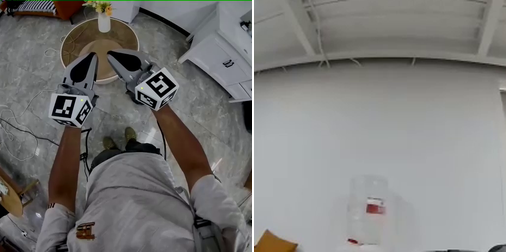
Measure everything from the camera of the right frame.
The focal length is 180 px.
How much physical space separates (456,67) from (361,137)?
1.350m

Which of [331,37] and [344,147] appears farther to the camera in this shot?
[331,37]

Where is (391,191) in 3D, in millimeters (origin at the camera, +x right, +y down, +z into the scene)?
(80, 544, 1460)

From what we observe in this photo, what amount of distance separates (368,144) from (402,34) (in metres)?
1.349

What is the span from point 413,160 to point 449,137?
396 millimetres

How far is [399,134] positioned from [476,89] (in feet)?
3.256

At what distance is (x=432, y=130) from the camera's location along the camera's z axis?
1648 mm

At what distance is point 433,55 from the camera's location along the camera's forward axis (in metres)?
1.991

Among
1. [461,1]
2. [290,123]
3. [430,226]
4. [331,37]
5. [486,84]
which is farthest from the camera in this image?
[331,37]

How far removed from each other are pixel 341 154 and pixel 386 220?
773 millimetres

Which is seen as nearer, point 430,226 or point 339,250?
point 339,250

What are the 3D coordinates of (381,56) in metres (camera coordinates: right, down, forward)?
(-0.012, -0.829, 2.213)

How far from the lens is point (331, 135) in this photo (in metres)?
1.923

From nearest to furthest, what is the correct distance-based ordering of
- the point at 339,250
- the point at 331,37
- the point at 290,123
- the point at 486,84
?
the point at 339,250 → the point at 486,84 → the point at 290,123 → the point at 331,37

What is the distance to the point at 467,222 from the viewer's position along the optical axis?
1157 millimetres

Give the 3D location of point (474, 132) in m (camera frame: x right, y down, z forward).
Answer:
(0.868, 0.036, 1.530)

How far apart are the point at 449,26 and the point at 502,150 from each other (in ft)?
4.892

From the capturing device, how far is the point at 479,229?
3.606ft

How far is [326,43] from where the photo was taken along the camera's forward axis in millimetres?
2472

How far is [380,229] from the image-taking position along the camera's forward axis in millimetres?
1159

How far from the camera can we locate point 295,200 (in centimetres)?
167.4

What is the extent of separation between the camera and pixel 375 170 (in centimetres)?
159.9

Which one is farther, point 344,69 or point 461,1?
point 344,69
